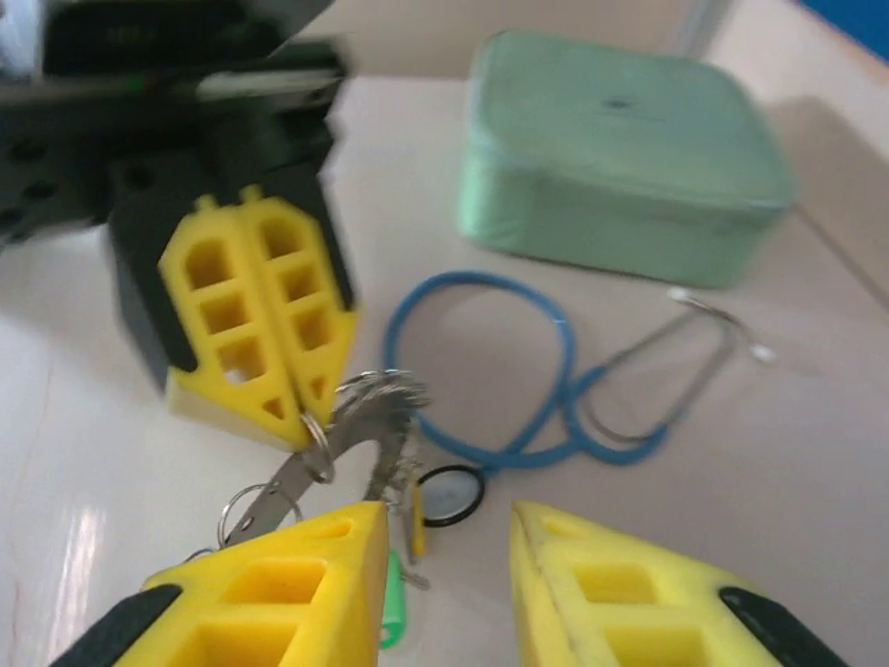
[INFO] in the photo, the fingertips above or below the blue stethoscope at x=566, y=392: below
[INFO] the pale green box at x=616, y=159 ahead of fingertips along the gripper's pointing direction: 354 millimeters
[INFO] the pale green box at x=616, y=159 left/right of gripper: right
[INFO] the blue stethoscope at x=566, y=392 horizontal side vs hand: right
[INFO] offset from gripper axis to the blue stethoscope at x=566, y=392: 80 millimeters to the right, then 128 millimeters down
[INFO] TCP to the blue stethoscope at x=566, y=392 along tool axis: 243 millimeters
